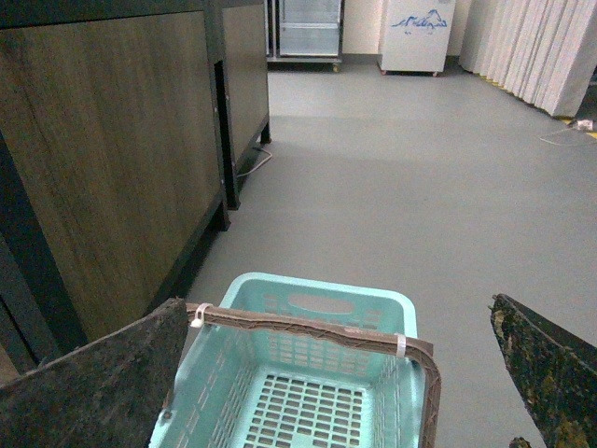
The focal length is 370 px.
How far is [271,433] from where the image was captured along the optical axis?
57.6 cm

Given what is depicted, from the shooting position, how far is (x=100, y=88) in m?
0.492

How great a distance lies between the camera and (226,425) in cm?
53.3

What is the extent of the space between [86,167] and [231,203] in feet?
2.359

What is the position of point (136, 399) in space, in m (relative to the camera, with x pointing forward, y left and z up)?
(0.077, 0.034, -0.036)

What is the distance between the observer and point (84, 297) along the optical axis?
47.6 centimetres

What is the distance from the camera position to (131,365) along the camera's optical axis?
0.241 ft

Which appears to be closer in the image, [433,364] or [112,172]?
[433,364]

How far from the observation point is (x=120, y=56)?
537 mm

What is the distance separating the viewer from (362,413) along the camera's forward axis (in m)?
0.602

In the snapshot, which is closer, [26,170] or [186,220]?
[26,170]

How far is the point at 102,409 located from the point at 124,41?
61.3cm

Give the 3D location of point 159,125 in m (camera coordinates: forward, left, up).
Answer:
(0.676, 0.252, 0.188)

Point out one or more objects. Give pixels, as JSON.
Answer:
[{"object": "white freezer", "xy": [417, 33]}]

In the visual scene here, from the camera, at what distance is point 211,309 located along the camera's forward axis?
1.292 ft

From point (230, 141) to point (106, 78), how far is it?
0.591 metres

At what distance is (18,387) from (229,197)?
3.711 feet

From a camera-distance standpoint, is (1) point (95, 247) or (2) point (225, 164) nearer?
(1) point (95, 247)
